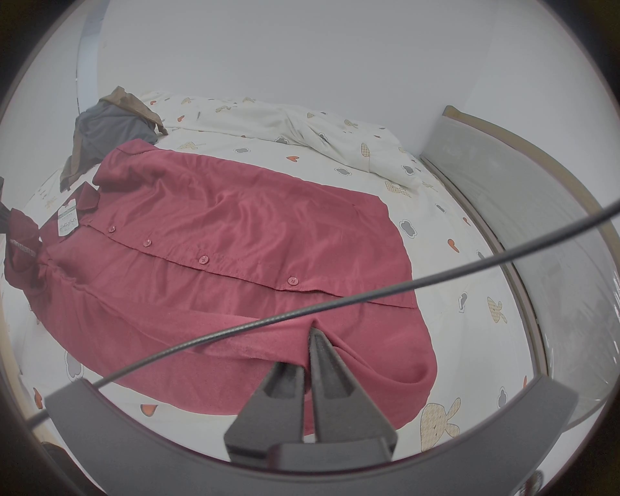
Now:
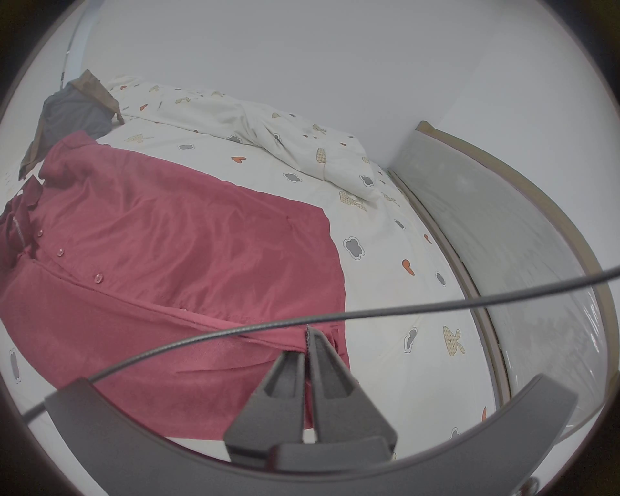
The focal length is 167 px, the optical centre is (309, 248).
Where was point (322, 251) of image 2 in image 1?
[386, 231]
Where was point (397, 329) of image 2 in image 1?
[451, 294]
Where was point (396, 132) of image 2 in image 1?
[424, 119]
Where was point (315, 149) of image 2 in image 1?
[358, 144]
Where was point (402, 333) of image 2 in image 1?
[456, 296]
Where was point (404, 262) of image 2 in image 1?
[449, 241]
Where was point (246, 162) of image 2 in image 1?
[300, 160]
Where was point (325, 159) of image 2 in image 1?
[369, 153]
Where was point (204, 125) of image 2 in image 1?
[250, 130]
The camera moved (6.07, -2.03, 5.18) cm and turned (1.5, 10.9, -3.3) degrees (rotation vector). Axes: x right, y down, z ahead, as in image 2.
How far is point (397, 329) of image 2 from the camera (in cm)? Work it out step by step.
In image 1: (451, 294)
Lens distortion: too large to triangulate
Estimated depth ~ 20.8 cm
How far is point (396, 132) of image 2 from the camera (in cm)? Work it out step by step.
In image 1: (424, 119)
Lens distortion: too large to triangulate
Estimated depth ~ 83.4 cm
